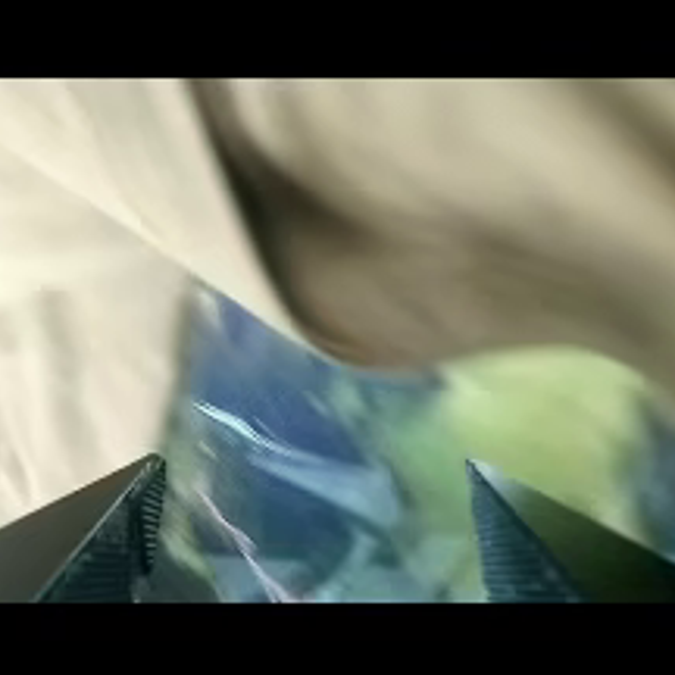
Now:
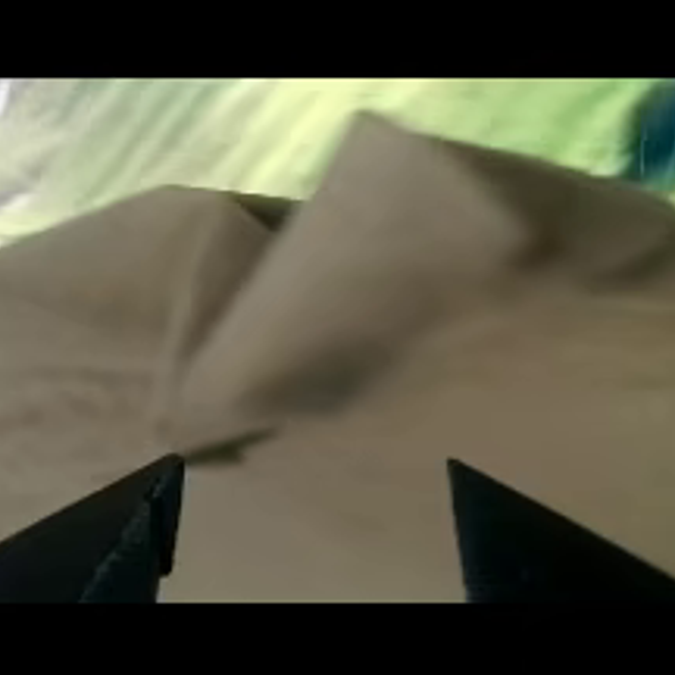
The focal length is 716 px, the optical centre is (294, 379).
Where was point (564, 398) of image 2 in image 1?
out of view
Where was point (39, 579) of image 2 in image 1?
on the gripper
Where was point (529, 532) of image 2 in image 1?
on the gripper
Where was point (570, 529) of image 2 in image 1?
on the gripper
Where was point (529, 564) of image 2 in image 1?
on the gripper
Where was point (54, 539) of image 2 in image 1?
on the gripper
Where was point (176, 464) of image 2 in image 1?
on the gripper
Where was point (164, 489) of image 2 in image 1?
on the gripper
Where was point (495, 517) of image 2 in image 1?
on the gripper
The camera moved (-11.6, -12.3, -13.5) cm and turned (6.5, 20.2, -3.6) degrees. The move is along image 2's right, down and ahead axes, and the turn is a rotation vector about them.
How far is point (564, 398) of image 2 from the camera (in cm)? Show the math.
In image 1: out of view, so can't triangulate
Depth ≈ 25.0 cm
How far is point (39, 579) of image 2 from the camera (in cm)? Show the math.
In image 1: it moves with the camera, so can't triangulate
Depth ≈ 10.3 cm
